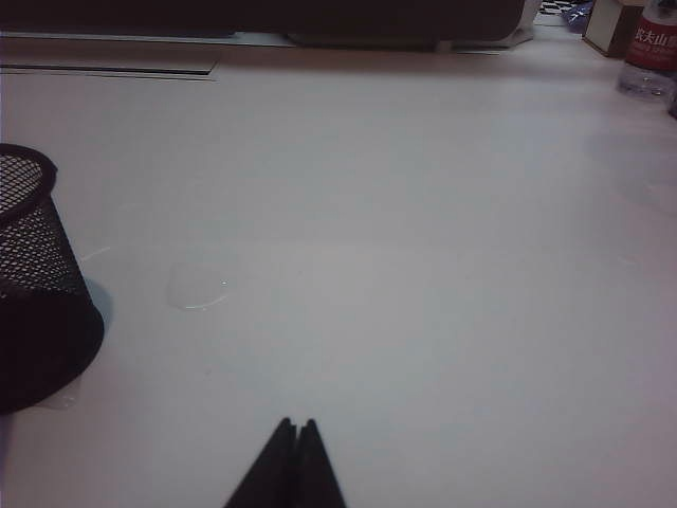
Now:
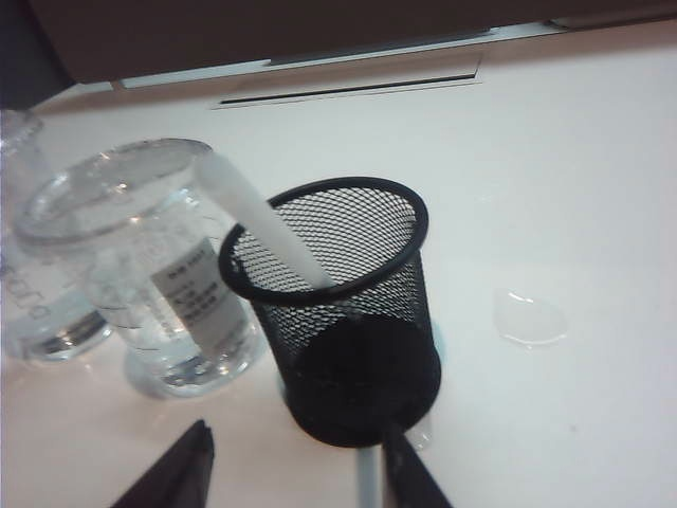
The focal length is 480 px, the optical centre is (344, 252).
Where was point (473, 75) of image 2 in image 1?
[208, 72]
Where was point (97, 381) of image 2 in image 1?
out of view
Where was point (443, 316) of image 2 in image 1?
[119, 289]
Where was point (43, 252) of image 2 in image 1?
out of view
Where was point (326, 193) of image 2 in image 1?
out of view
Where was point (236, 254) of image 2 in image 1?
out of view
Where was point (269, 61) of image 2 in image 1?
out of view
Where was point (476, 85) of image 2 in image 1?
[208, 82]
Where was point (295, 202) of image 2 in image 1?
out of view
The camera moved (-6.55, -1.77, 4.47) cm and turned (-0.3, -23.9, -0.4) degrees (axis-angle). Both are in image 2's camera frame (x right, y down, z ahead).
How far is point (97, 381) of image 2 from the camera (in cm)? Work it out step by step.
Match in image 1: out of view, so can't triangulate
Depth by eye ≈ 30.3 cm
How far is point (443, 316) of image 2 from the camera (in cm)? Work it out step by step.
Match in image 1: (119, 289)
Lens distortion: small
Without the rotation = (119, 289) rotated by (0.3, 23.9, 0.4) degrees = (334, 282)
Shift in x = 334 − 443 = -109 px
Pixels from centre = 334 − 344 = -10 px
Depth = (focal length × move right − pixels from centre × move ahead) ÷ shift = (480 × (-6.55) − (-10) × 4.47) ÷ (-109) = (-3144 − (-44.7)) ÷ (-109) = -3099.3 ÷ (-109) = 28.4 cm
